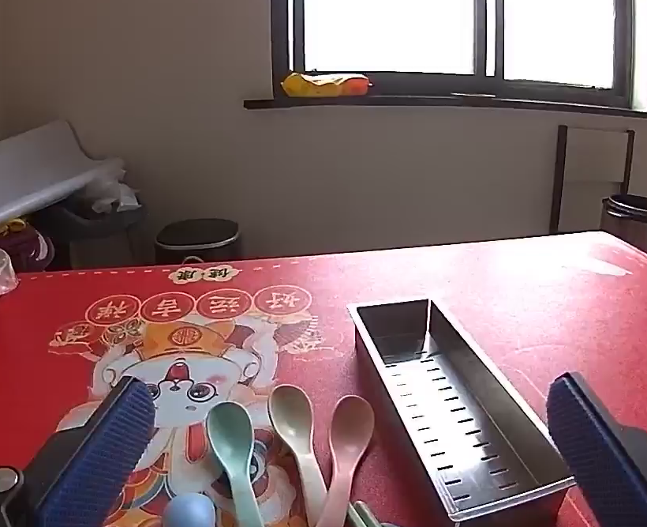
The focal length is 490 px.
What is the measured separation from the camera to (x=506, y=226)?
1.56 m

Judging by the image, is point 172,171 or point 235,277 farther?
point 172,171

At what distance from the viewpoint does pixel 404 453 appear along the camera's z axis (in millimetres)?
349

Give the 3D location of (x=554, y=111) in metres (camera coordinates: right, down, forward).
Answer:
(0.776, -0.508, 1.450)

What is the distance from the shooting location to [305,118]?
1349mm

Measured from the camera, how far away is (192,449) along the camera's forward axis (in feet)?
1.16

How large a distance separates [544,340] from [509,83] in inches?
51.16

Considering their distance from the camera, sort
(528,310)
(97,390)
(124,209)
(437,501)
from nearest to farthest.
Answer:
1. (437,501)
2. (97,390)
3. (528,310)
4. (124,209)

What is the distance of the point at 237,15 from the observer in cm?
122.5

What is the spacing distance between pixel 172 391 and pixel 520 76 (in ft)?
5.22

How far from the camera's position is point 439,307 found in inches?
19.01

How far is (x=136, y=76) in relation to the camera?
1.24 meters

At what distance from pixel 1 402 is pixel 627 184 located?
6.399ft

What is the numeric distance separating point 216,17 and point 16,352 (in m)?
1.09

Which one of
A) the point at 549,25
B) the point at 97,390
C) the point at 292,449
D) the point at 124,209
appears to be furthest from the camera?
the point at 549,25

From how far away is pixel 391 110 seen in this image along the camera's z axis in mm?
1373

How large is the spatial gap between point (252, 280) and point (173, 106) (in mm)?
844

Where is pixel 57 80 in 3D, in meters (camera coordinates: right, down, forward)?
(-0.784, -0.520, 1.193)

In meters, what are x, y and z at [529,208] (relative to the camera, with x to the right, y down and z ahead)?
(0.708, -0.183, 1.560)

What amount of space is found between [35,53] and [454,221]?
55.63 inches

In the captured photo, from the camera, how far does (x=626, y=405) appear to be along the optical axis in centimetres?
36.5

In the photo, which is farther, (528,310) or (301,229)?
(301,229)

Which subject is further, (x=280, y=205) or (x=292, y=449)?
(x=280, y=205)
